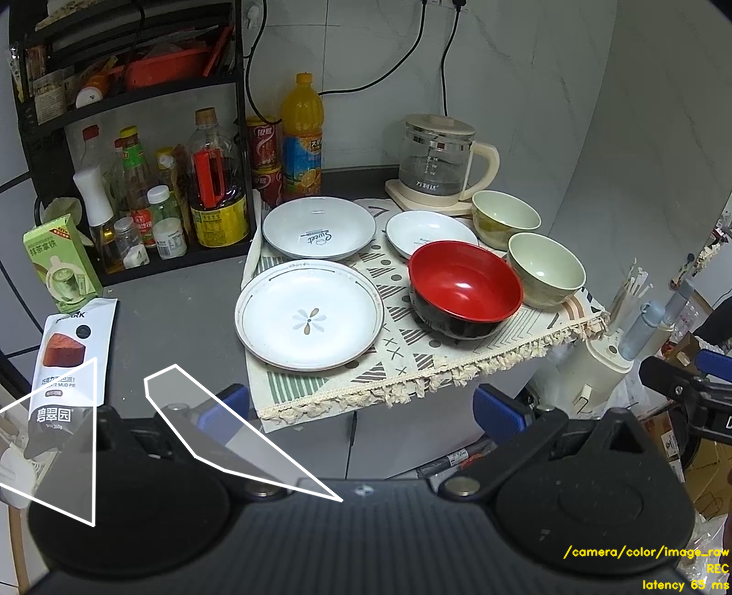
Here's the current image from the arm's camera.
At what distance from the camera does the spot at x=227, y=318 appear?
Somewhere near 47.9 centimetres.
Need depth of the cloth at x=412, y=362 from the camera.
44.7 centimetres, roughly.
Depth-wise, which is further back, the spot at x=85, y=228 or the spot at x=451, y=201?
The farther one is the spot at x=451, y=201.
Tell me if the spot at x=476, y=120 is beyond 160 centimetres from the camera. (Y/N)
N
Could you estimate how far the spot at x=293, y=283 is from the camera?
It's roughly 51.3 centimetres from the lens.
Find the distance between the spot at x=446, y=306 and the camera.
Depth: 50.5 centimetres.
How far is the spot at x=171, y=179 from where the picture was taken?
I'd estimate 47.7 centimetres.
